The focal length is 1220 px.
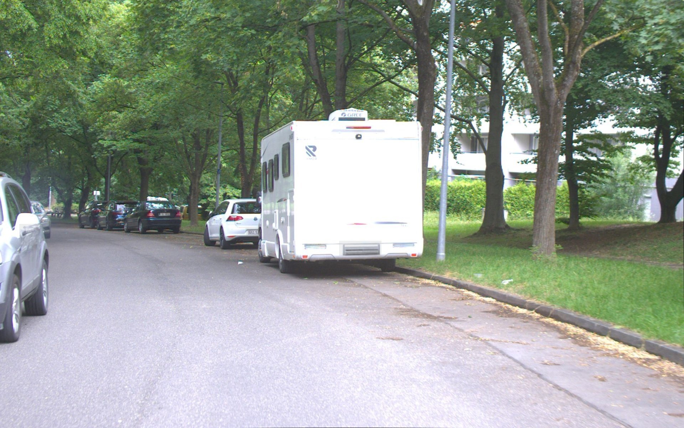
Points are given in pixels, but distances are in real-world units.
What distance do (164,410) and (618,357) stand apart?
4.80 meters

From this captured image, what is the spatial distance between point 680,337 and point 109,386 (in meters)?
5.27

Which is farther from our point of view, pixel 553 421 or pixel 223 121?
pixel 223 121

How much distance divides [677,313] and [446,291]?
6.18 metres

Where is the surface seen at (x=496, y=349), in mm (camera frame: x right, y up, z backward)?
(1545, -1362, -12004)

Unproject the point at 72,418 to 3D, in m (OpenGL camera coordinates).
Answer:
(-1.85, -1.43, -8.44)

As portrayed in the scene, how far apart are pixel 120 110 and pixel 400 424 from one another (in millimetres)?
46803

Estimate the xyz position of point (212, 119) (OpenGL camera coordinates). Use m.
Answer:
(-5.38, 3.80, -51.80)

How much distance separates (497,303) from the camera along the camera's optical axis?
55.5 ft

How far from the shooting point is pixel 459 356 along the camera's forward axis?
11395 mm

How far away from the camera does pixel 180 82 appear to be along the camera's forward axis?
44.2 meters

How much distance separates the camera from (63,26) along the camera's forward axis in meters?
36.2

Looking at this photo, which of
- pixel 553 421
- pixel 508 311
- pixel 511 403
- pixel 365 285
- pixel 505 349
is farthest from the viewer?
pixel 365 285

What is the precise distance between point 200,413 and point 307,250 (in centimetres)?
1257

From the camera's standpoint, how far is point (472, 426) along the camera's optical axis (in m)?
8.09

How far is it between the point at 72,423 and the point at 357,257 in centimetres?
1326

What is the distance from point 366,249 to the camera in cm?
2136

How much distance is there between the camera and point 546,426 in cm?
813

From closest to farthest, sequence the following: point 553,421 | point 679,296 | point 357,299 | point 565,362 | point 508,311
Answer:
1. point 553,421
2. point 565,362
3. point 679,296
4. point 508,311
5. point 357,299

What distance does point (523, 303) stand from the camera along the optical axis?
16.2 meters

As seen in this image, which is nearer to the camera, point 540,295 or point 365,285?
point 540,295

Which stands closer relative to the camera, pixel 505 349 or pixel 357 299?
pixel 505 349

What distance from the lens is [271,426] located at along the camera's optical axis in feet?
26.6
